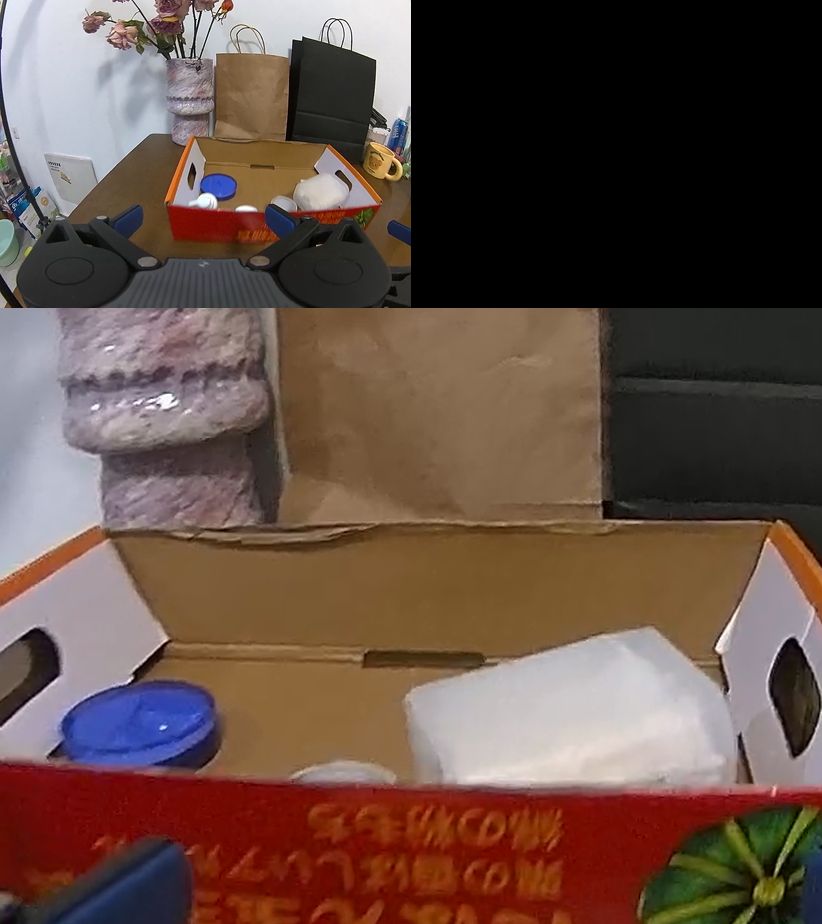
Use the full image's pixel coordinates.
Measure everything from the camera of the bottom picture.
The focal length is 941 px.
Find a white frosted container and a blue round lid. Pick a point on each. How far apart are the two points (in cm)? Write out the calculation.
White frosted container: at (572, 710), depth ≈ 26.1 cm
Blue round lid: at (144, 722), depth ≈ 35.5 cm
Offset across the image ≈ 16.3 cm
Depth offset = 35.5 - 26.1 = 9.4 cm
Distance = √(offset across the image² + depth offset²) = √(16.3² + 9.4²) = 18.8 cm
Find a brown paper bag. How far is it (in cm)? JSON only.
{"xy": [435, 331], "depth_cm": 51.1}
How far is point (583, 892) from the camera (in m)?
0.214
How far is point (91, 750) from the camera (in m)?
0.339
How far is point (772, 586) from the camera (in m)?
0.379
